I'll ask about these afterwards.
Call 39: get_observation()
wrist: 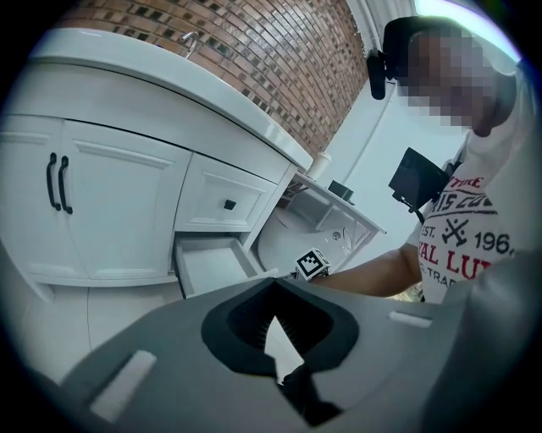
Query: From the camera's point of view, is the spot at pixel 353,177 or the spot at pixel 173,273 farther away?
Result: The spot at pixel 353,177
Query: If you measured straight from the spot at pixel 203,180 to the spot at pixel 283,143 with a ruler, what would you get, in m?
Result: 0.222 m
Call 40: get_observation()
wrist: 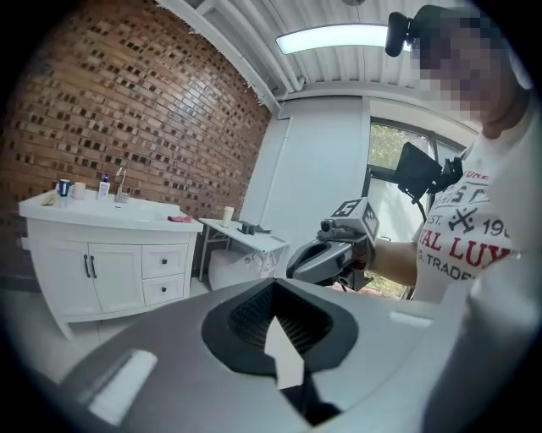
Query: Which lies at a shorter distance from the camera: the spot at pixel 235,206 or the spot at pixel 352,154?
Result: The spot at pixel 352,154
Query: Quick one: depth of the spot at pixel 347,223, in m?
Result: 0.194 m
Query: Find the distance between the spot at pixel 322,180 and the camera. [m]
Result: 1.480 m
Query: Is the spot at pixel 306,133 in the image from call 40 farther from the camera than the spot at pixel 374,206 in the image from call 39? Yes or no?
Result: Yes
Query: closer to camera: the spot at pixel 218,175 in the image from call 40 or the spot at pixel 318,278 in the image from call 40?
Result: The spot at pixel 318,278 in the image from call 40
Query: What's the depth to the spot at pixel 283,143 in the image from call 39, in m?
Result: 0.308 m
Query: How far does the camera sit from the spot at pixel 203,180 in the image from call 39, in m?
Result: 0.277 m
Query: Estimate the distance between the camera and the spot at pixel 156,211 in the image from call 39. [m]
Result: 0.240 m
